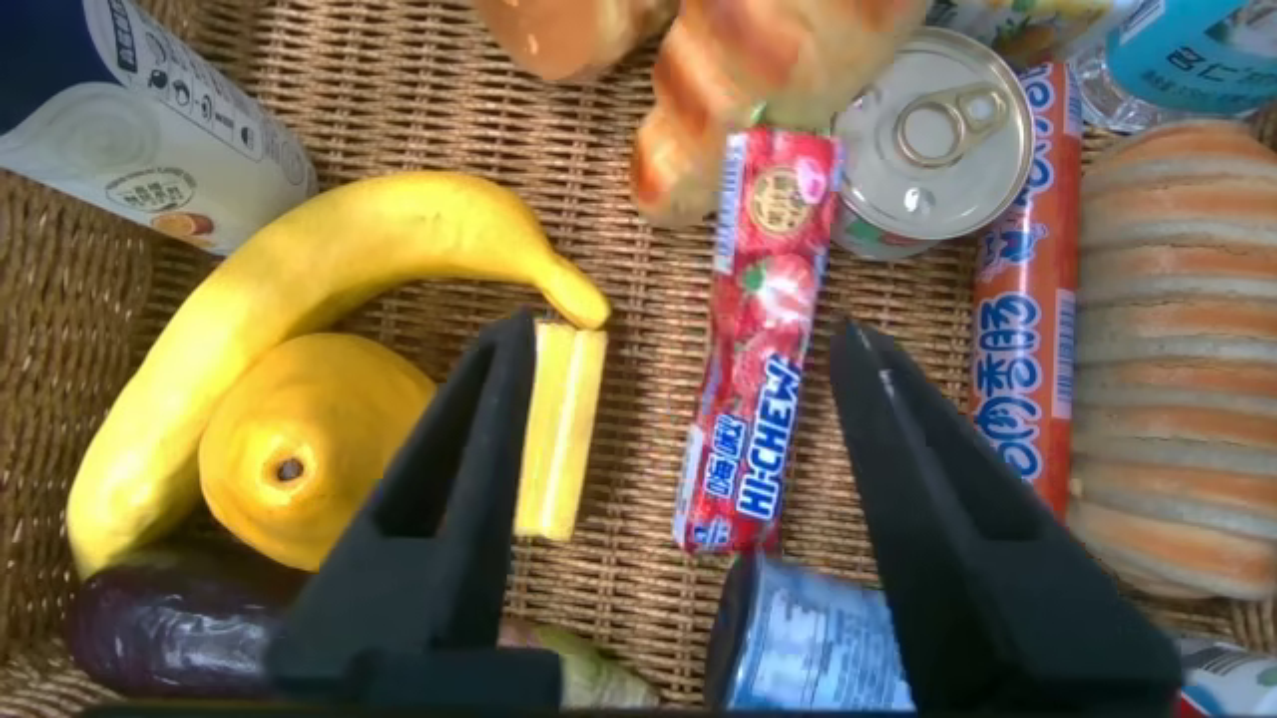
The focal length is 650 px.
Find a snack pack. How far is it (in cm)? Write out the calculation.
Pixel: (779, 192)
Edge pixels: (728, 549), (787, 132)
Span in the image = sqrt((787 - 728)^2 + (549 - 132)^2) = 421 px
Actual span ≈ 12.0 cm
Distance from the camera = focal length * actual span / span in the image = 650 * 12.0 / 421 = 18.5 cm
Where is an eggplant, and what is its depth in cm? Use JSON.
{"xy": [174, 617], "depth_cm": 17.9}
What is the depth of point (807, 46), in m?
0.17
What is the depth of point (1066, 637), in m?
0.07
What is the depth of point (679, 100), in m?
0.18
